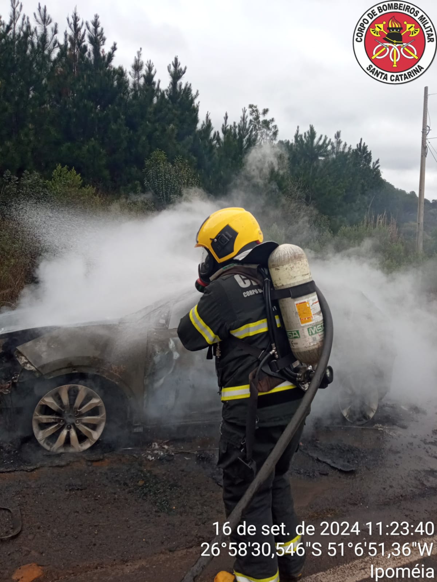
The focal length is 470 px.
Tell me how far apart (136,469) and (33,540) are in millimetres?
1025

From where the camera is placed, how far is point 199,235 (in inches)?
109

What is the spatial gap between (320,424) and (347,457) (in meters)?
0.58

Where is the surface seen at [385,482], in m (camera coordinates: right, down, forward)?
(1.38, 1.58, 3.91)

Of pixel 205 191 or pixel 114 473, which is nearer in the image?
pixel 114 473

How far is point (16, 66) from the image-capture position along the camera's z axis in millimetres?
9969

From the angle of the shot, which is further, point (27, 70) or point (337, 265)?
point (27, 70)

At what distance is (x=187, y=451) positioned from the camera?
13.7 ft

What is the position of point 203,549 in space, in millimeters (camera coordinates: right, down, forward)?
(-93, 1585, 2896)

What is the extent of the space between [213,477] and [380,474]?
144cm

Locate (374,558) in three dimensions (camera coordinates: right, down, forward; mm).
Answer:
(969, 1664, 2938)

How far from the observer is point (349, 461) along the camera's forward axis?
4.21 meters

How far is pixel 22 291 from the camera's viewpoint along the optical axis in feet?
23.9

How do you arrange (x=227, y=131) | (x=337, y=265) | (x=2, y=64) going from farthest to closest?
(x=227, y=131), (x=2, y=64), (x=337, y=265)

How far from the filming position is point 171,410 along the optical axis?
13.3 ft

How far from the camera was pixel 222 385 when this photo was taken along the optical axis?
8.57 feet

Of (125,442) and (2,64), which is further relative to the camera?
(2,64)

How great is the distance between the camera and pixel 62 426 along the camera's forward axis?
3906 mm

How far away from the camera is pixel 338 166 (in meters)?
17.6

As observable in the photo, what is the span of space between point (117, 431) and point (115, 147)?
908 cm

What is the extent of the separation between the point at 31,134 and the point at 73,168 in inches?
48.2

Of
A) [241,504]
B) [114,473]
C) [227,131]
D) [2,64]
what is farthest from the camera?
[227,131]

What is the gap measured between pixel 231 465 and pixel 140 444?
182 cm
